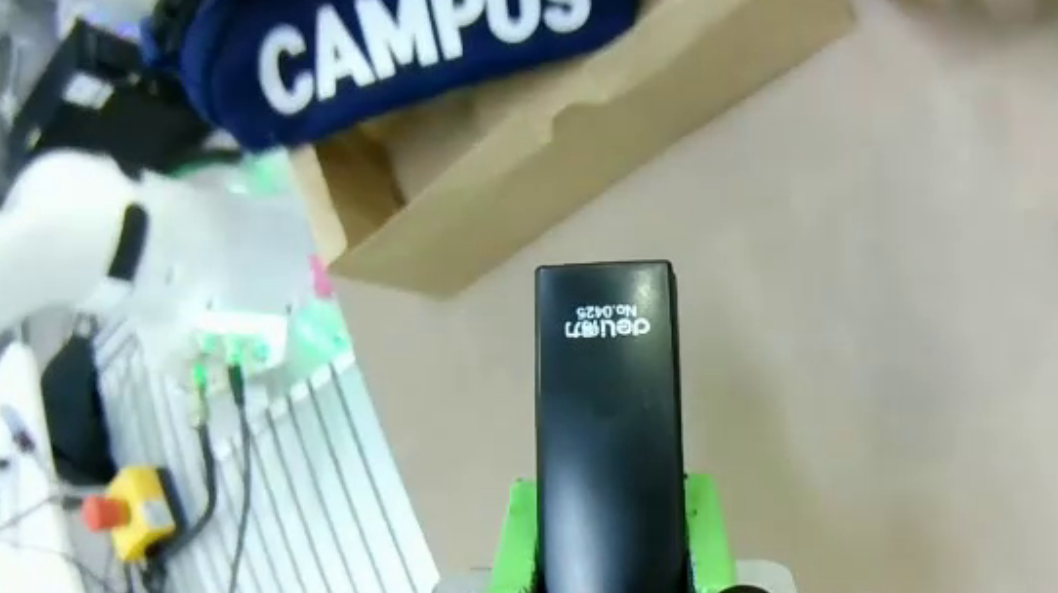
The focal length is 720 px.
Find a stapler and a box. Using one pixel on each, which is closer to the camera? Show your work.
Stapler: pixel (608, 490), depth ≈ 12.3 cm
Box: pixel (533, 137), depth ≈ 25.7 cm
Compare the depths: 12.3 < 25.7
Closer to the camera: stapler
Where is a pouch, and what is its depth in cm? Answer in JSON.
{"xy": [406, 10], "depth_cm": 27.7}
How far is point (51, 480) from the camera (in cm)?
60.8
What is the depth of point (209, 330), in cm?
52.3
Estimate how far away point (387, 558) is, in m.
0.534
